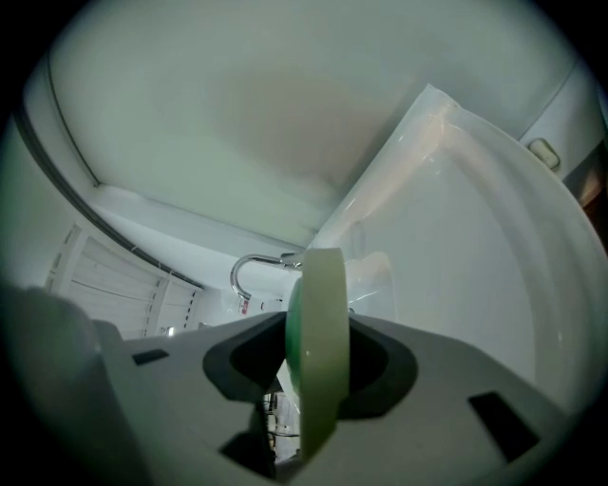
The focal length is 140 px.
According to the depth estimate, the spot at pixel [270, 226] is 66 cm from the camera.
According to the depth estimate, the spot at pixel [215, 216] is 66 cm from the camera.
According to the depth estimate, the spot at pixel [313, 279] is 9 cm from the camera.
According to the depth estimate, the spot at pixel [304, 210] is 53 cm from the camera.
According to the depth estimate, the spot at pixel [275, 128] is 29 cm from the camera.
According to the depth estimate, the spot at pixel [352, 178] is 39 cm from the camera.
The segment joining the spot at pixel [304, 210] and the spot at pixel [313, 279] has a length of 47 cm.
